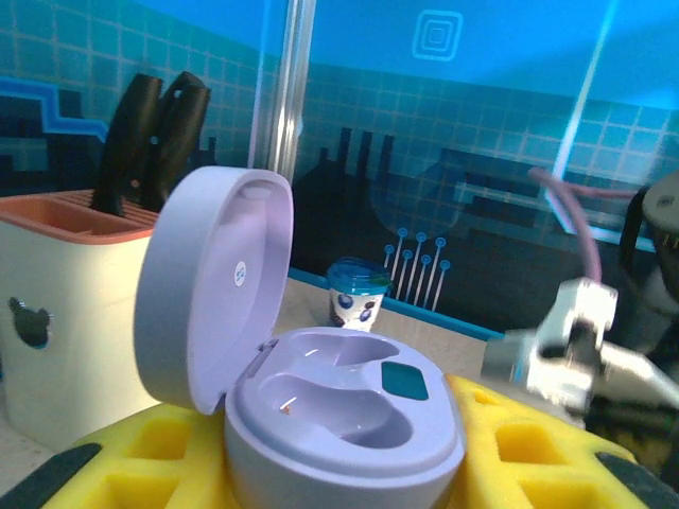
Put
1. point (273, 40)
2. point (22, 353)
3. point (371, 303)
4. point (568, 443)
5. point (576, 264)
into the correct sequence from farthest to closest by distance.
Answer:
point (273, 40), point (576, 264), point (371, 303), point (22, 353), point (568, 443)

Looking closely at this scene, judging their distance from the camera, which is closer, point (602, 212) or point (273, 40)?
point (602, 212)

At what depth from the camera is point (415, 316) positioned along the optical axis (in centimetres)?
77.7

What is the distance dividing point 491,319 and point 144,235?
24.85 inches

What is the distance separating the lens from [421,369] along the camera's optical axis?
0.081m

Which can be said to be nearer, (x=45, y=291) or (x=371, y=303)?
(x=45, y=291)

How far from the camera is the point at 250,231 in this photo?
90 mm

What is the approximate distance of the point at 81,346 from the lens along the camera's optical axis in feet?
1.017

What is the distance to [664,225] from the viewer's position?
0.192 m

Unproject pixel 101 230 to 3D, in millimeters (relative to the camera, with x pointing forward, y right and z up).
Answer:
(339, -197, 19)

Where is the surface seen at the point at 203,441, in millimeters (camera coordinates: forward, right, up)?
(64, -21, -29)

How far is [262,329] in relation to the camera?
9.4 cm

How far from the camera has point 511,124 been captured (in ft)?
2.226

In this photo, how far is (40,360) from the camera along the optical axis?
32.7 cm

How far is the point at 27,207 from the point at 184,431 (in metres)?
0.374

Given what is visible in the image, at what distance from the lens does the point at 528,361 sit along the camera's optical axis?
18.8 cm

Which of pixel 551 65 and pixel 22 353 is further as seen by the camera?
pixel 551 65

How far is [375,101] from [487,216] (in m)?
0.293

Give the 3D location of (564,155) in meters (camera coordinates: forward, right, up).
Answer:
(0.658, 0.362, 0.158)

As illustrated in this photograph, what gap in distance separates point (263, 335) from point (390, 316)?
647mm

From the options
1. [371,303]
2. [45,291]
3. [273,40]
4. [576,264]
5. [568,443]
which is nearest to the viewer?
[568,443]

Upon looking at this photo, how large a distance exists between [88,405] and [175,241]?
0.349m

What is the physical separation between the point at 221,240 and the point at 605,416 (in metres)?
0.218
